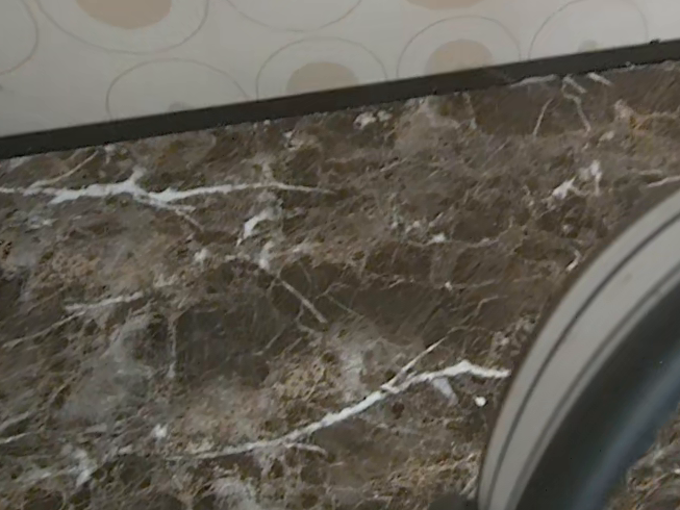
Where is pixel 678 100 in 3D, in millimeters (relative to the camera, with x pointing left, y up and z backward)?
(-260, 109, -489)

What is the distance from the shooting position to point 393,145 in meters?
0.516

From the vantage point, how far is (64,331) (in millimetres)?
502

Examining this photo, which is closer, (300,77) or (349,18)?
(349,18)

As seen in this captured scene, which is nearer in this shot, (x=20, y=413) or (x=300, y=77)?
(x=20, y=413)

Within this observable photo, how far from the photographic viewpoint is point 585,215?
46.6 centimetres

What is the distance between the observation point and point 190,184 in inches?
20.87

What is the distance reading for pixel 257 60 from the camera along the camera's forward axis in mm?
542

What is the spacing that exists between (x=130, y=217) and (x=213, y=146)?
7.1cm

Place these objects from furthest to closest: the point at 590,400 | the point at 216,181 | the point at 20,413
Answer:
1. the point at 216,181
2. the point at 20,413
3. the point at 590,400

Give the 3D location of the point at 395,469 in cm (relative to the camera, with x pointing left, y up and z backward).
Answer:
(-3.7, -11.3, -42.9)

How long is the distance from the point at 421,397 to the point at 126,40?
0.306m

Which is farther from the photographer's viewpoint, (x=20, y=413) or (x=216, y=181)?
(x=216, y=181)

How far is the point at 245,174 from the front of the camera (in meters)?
0.526

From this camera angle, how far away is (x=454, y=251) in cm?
47.4

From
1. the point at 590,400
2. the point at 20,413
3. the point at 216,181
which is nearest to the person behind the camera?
the point at 590,400

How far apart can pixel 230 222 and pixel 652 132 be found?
30.9 centimetres

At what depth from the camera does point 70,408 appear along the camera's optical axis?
0.481m

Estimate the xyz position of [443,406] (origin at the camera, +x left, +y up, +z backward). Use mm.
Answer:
(-66, -83, -437)

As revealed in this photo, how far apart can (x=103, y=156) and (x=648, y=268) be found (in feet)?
1.714

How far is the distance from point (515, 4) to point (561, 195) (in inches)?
5.71

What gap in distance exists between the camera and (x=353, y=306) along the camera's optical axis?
472 millimetres
